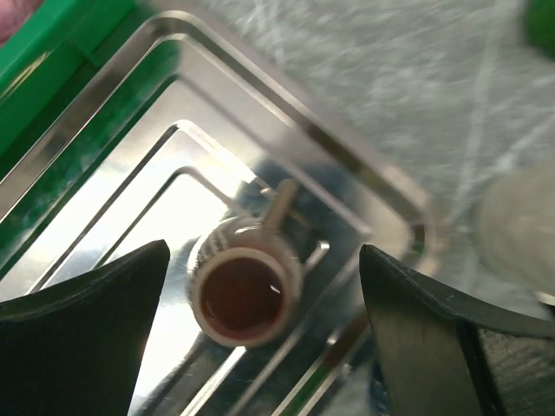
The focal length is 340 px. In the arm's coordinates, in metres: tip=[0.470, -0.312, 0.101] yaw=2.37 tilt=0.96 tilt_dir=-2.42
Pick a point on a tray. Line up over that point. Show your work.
Tray: at (220, 127)
Spot straight below the gripper: (262, 250)
Offset right in the picture ≈ -0.024 m
Offset up in the picture ≈ 0.078 m
Picture right, in the arm's axes = (cos(yaw), sin(yaw)) = (cos(2.37), sin(2.37)) = (-0.717, 0.697)
Picture up, in the arm's axes = (-sin(yaw), cos(yaw)) = (-0.697, -0.717)
Move = offset right × picture right + offset up × picture up = -0.024 × (-0.717, 0.697) + 0.078 × (-0.697, -0.717) = (-0.037, -0.073) m
Target = tip + move = (0.470, -0.312) + (-0.037, -0.073) = (0.433, -0.385) m
Length of the move = √((-0.037)² + (-0.073)²) = 0.082 m
Lined up before moving (within 0.02 m)? 0.082 ≥ 0.02, so no
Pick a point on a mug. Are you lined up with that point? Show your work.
Mug: at (244, 269)
Spot straight below the gripper: (262, 250)
Offset right in the picture ≈ -0.009 m
Offset up in the picture ≈ -0.007 m
Picture right, in the arm's axes = (cos(yaw), sin(yaw)) = (cos(2.37), sin(2.37)) = (-0.717, 0.697)
Picture up, in the arm's axes = (-sin(yaw), cos(yaw)) = (-0.697, -0.717)
Move = offset right × picture right + offset up × picture up = -0.009 × (-0.717, 0.697) + (-0.007) × (-0.697, -0.717) = (0.011, -0.001) m
Target = tip + move = (0.470, -0.312) + (0.011, -0.001) = (0.481, -0.313) m
Length of the move = √(0.011² + (-0.001)²) = 0.011 m
Lined up (within 0.02 m)? 0.011 < 0.02, so yes
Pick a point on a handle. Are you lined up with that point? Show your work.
Handle: at (288, 188)
Spot straight below the gripper: (262, 250)
Offset right in the picture ≈ 0.020 m
Offset up in the picture ≈ 0.037 m
Picture right, in the arm's axes = (cos(yaw), sin(yaw)) = (cos(2.37), sin(2.37)) = (-0.717, 0.697)
Picture up, in the arm's axes = (-sin(yaw), cos(yaw)) = (-0.697, -0.717)
Move = offset right × picture right + offset up × picture up = 0.020 × (-0.717, 0.697) + 0.037 × (-0.697, -0.717) = (-0.040, -0.013) m
Target = tip + move = (0.470, -0.312) + (-0.040, -0.013) = (0.430, -0.325) m
Length of the move = √((-0.040)² + (-0.013)²) = 0.042 m
Lined up (within 0.02 m)? 0.042 ≥ 0.02, so no
